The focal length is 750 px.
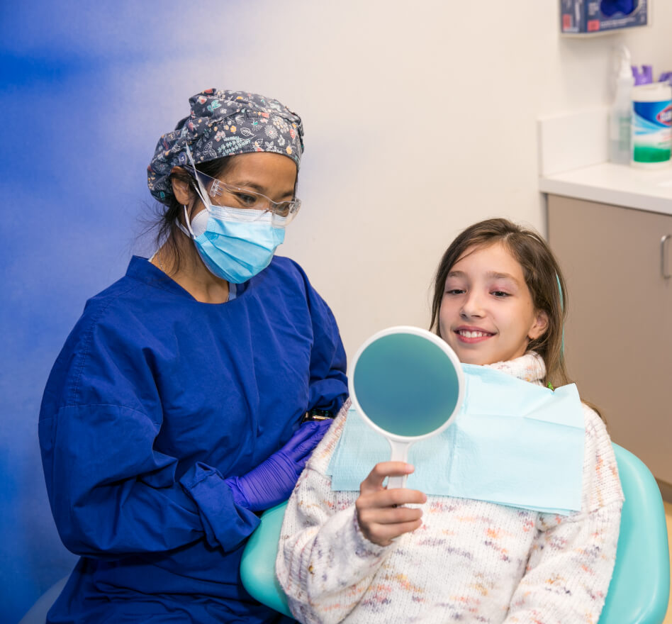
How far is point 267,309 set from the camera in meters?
1.43

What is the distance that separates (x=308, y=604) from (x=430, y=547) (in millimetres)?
196

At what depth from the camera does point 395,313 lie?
220 centimetres

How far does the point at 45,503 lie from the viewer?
173cm

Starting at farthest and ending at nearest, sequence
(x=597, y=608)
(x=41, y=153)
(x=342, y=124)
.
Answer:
(x=342, y=124) > (x=41, y=153) > (x=597, y=608)

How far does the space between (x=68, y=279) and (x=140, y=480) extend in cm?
60

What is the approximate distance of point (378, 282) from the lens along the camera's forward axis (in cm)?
212

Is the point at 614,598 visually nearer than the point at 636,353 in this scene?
Yes

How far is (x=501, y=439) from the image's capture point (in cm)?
116

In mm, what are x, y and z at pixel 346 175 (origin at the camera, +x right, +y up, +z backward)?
(29, 360, -1969)

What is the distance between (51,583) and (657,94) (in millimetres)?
2114

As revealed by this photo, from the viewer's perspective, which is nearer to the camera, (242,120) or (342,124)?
(242,120)

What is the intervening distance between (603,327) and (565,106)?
2.29ft

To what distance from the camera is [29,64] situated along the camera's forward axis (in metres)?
1.50

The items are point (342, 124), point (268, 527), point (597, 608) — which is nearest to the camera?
point (597, 608)

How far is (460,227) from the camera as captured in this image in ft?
7.32

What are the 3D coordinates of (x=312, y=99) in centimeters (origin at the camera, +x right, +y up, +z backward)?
(-6, 53, -186)

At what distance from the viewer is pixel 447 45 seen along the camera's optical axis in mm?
2049

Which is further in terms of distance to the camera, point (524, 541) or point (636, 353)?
point (636, 353)

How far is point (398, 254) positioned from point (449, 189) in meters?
0.25

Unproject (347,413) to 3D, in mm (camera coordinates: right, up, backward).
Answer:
(20, -176, -1296)

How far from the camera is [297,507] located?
121 centimetres

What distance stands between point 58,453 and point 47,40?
0.86 m
